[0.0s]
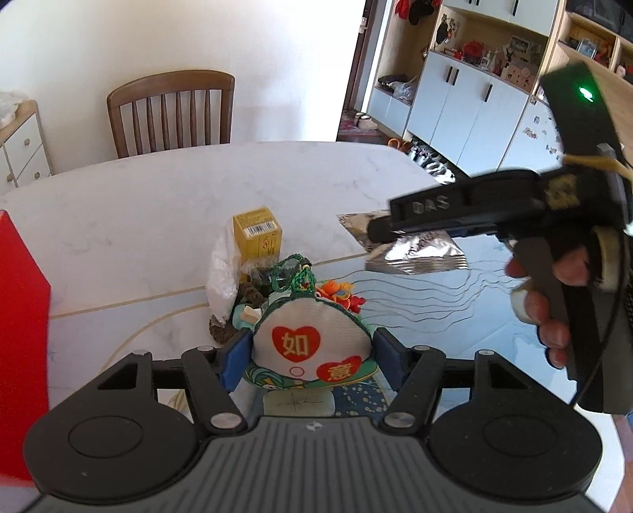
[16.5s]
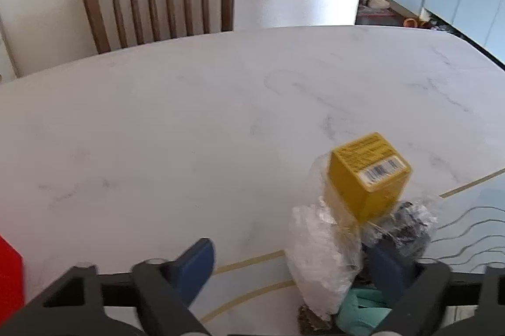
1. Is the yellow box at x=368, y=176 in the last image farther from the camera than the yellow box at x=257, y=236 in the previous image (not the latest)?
No
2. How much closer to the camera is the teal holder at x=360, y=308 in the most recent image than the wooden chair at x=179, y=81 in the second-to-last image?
24.8 in
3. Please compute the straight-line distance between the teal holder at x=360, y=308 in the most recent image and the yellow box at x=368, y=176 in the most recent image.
Approximately 2.7 in
